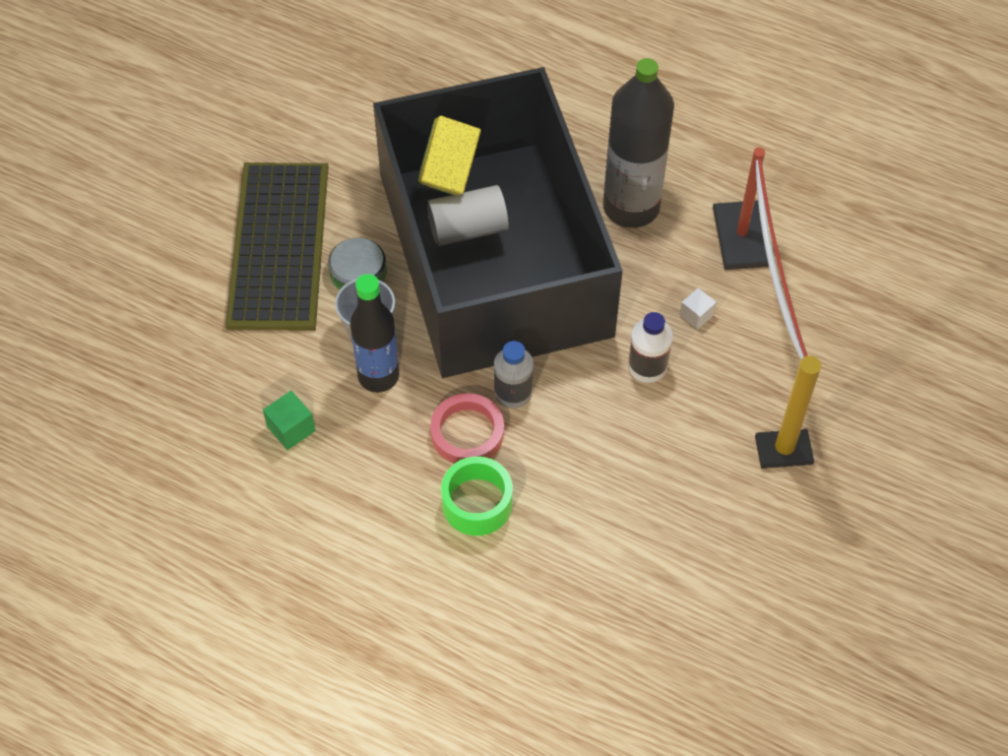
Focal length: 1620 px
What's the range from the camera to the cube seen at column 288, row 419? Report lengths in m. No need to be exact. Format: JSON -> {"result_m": 2.2}
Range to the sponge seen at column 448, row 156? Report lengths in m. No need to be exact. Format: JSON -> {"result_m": 2.3}
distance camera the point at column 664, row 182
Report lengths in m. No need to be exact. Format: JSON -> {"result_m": 2.5}
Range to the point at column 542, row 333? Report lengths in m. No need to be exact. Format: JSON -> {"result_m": 2.3}
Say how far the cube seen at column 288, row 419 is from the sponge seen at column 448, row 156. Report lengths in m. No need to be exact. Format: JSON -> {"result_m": 0.4}
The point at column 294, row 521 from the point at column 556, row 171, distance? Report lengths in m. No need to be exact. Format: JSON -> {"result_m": 0.7}
